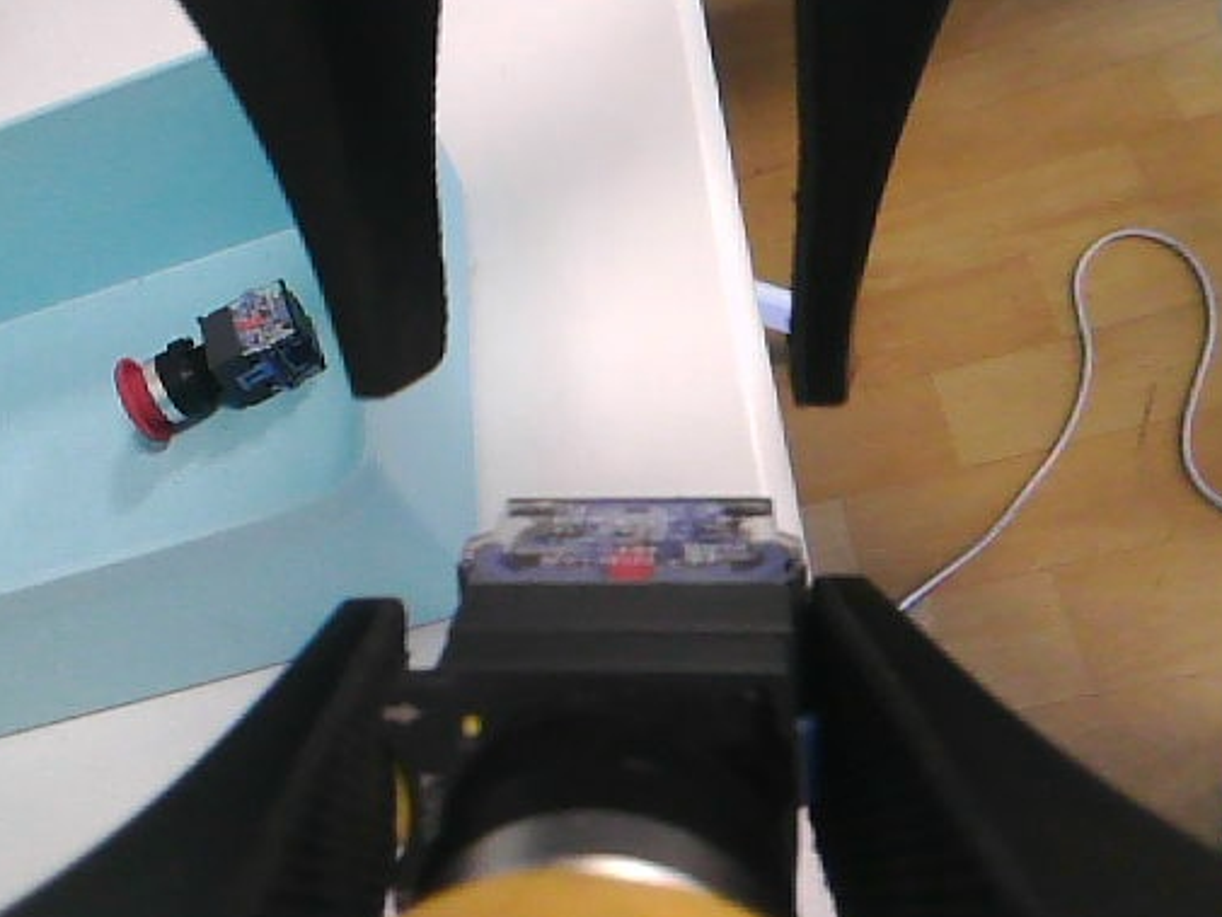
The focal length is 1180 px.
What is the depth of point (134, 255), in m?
0.562
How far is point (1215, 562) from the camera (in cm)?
107.9
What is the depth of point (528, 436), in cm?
44.4
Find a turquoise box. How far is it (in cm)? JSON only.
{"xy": [308, 518], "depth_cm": 33.3}
